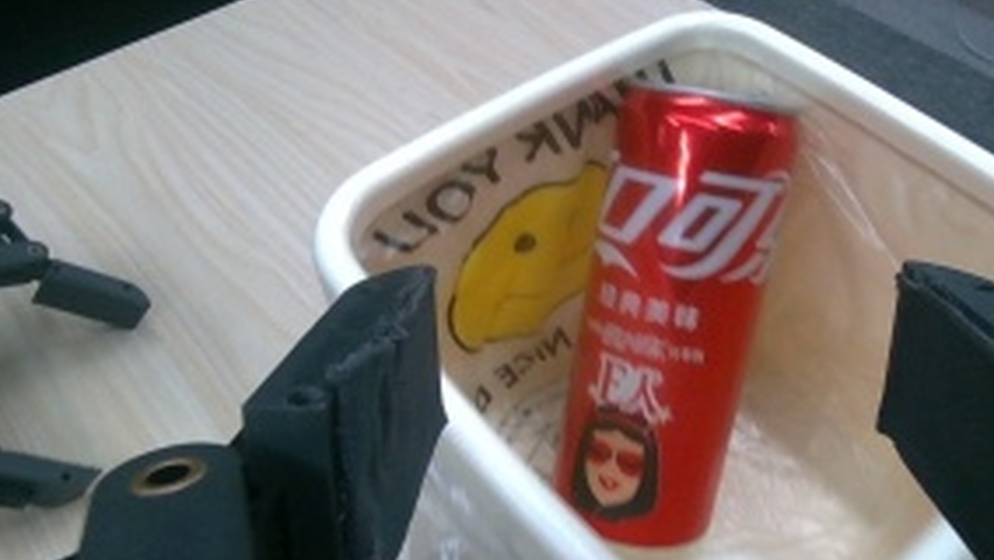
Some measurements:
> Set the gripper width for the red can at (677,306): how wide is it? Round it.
5 centimetres
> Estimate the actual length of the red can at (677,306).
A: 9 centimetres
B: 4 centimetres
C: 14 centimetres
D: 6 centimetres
C
